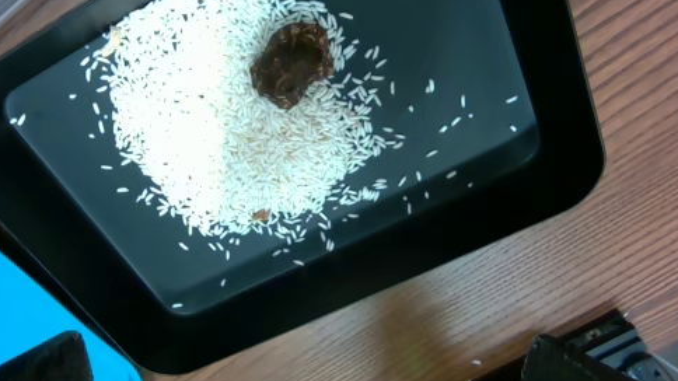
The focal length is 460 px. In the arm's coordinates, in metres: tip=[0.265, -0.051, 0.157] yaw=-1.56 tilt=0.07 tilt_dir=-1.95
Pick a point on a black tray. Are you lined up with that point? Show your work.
Black tray: pixel (530, 167)
Going straight down, the gripper lands at: (286, 124)
Offset right in the image ≈ 0.137 m
Offset up in the image ≈ -0.026 m
Image right, in the arm's axes = (cos(yaw), sin(yaw)) = (cos(-1.56), sin(-1.56)) = (0.011, -1.000)
Image up, in the arm's axes = (-sin(yaw), cos(yaw)) = (1.000, 0.011)
Move = offset right × image right + offset up × image up = 0.137 × (0.011, -1.000) + (-0.026) × (1.000, 0.011) = (-0.024, -0.137) m
New position = tip + move = (0.265, -0.051) + (-0.024, -0.137) = (0.241, -0.188) m
Length of the move = √((-0.024)² + (-0.137)²) = 0.139 m
Lined up (within 0.02 m)? 0.139 ≥ 0.02, so no
